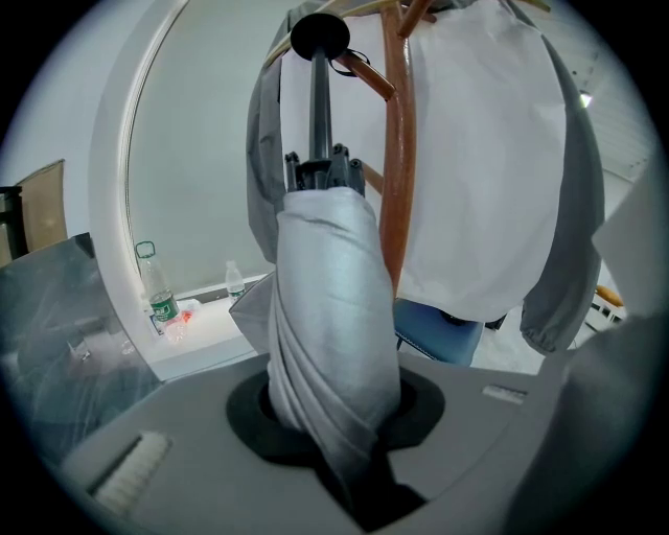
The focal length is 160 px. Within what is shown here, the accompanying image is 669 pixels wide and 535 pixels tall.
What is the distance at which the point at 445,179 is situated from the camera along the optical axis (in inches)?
6.05

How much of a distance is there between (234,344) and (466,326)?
849 millimetres

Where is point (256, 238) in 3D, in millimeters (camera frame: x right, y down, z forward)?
(-163, -58, 308)

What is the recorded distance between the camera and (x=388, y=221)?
154mm

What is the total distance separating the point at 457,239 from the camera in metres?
0.160

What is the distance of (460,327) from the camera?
0.469 m

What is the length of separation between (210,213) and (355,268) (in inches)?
26.05

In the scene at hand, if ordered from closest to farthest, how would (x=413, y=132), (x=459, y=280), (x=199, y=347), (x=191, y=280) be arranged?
(x=413, y=132), (x=459, y=280), (x=199, y=347), (x=191, y=280)

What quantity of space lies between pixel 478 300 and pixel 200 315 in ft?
2.861

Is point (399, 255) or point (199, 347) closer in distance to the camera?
point (399, 255)

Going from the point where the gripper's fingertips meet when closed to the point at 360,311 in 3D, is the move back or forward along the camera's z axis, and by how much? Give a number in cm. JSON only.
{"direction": "back", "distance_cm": 4.3}

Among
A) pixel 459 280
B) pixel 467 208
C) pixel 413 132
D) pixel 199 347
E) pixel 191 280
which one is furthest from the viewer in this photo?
pixel 191 280

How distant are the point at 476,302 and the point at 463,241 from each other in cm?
7.5

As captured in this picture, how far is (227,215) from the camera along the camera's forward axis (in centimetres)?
53.0

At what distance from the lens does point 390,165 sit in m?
0.137

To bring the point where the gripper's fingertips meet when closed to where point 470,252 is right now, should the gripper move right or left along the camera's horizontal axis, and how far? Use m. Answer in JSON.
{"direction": "right", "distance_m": 0.151}

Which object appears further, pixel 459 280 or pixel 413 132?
pixel 459 280

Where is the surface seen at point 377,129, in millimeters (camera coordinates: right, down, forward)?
(61, -194, 177)

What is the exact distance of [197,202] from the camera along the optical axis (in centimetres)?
44.2

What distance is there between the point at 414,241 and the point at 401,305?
0.487 m

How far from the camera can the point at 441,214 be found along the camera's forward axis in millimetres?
168

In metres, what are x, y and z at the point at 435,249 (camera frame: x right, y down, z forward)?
(0.130, -0.022, 0.184)

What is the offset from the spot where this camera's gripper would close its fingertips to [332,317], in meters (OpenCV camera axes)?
(-0.009, -0.032, -0.045)

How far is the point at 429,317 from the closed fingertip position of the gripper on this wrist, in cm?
57.6

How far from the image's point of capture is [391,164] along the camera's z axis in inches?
5.36

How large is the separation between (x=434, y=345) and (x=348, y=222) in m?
0.537

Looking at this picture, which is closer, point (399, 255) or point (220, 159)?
point (399, 255)
